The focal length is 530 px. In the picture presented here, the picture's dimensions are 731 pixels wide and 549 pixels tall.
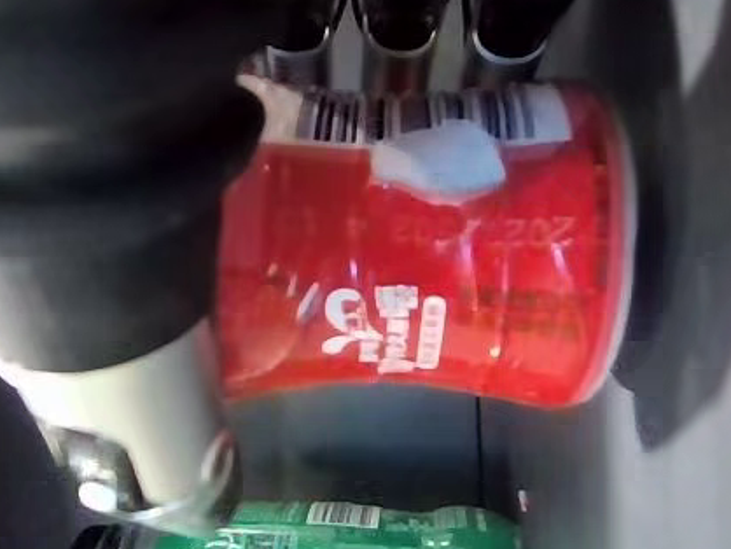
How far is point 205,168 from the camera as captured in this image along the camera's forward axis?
0.056 meters

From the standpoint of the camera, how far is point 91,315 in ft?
0.193

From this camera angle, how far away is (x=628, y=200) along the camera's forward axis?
0.089 meters

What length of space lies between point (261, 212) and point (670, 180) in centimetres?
6.3

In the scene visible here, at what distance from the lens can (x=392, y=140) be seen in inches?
3.57

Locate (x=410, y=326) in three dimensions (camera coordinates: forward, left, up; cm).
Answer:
(9.2, -0.7, -0.9)

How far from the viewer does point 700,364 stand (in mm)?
81

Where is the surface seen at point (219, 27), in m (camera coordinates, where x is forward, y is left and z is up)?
(0.051, 0.015, 0.025)

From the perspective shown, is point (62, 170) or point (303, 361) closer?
point (62, 170)

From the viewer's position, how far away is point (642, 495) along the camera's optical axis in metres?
0.107

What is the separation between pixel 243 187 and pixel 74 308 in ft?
0.120

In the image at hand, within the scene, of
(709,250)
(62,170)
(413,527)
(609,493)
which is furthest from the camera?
(413,527)

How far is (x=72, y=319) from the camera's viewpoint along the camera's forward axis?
5.9 centimetres

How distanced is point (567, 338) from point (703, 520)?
31mm

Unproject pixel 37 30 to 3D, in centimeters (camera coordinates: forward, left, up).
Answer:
(3.9, 2.6, 1.9)

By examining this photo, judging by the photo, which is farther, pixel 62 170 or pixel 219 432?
pixel 219 432

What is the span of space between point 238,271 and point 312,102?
3.3 cm

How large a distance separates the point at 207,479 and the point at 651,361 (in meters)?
0.077

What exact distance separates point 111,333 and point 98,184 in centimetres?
2.0

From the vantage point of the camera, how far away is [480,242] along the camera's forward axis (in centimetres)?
8.9

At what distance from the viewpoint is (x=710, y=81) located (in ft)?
0.235

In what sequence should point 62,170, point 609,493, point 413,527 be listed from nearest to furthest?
1. point 62,170
2. point 609,493
3. point 413,527
